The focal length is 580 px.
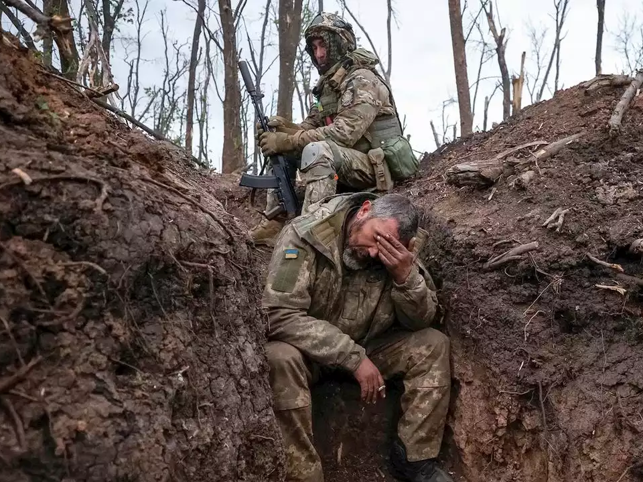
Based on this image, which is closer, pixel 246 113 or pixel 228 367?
pixel 228 367

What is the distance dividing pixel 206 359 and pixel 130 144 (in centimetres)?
98

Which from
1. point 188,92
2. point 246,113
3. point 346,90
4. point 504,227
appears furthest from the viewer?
point 246,113

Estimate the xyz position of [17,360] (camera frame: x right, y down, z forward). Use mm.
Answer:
(-905, 357, 1792)

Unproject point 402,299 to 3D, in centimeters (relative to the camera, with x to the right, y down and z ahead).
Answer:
(47, 33, 328)

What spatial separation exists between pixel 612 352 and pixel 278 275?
6.05 feet

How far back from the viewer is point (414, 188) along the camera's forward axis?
18.0 ft

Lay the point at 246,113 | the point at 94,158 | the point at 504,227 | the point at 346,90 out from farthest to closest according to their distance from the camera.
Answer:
the point at 246,113 → the point at 346,90 → the point at 504,227 → the point at 94,158

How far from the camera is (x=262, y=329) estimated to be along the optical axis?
283 cm

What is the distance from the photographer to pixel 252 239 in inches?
117

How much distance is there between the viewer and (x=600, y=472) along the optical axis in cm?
281

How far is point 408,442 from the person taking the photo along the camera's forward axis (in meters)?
3.26

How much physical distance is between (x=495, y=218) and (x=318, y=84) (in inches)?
108

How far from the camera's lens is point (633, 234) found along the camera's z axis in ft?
10.9

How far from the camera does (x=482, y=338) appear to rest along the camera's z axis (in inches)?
132

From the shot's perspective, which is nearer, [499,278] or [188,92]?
[499,278]

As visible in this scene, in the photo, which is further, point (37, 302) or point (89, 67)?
point (89, 67)

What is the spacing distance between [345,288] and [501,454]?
1289 millimetres

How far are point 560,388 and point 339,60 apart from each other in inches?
159

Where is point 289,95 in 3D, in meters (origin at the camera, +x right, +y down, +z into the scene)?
(-0.55, -2.57, 10.29)

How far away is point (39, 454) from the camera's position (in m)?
1.75

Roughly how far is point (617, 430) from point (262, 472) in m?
1.78

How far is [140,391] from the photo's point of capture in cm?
204
